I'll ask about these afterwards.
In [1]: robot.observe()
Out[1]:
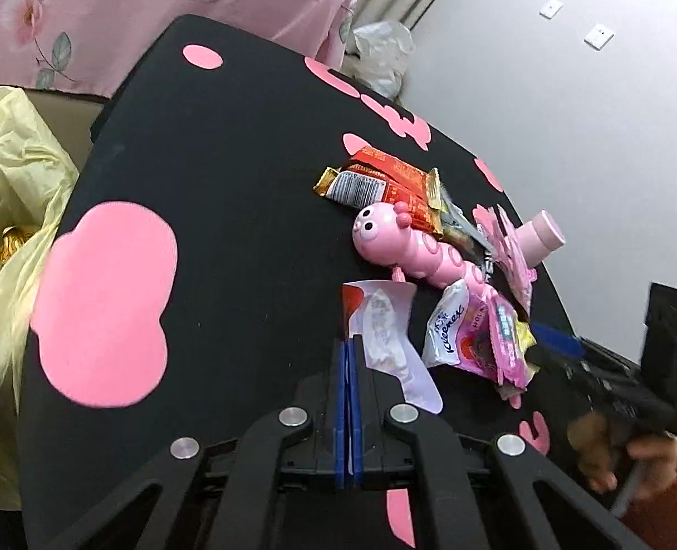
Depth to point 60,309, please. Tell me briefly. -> 9.6 cm or so.
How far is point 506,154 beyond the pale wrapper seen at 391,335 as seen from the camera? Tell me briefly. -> That's about 82.1 cm.
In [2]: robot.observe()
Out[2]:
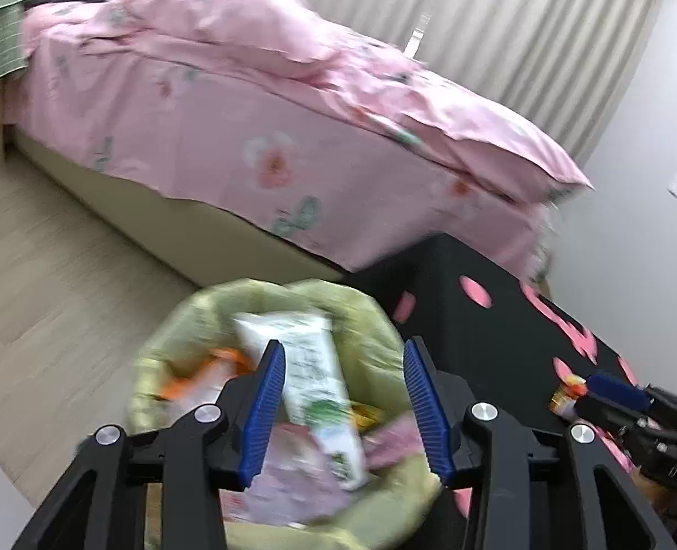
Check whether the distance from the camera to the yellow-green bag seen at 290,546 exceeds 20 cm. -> No.
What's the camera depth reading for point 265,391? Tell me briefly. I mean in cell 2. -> Somewhere near 9.5 cm.
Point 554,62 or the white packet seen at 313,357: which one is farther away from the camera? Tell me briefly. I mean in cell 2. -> It's point 554,62.
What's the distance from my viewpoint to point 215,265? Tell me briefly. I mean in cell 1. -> 14.9 cm from the camera.
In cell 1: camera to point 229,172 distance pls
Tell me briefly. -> I'd estimate 18.4 cm.
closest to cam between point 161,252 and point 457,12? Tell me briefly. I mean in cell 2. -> It looks like point 161,252 is nearer.
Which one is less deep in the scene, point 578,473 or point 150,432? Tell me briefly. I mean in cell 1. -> It looks like point 150,432 is nearer.
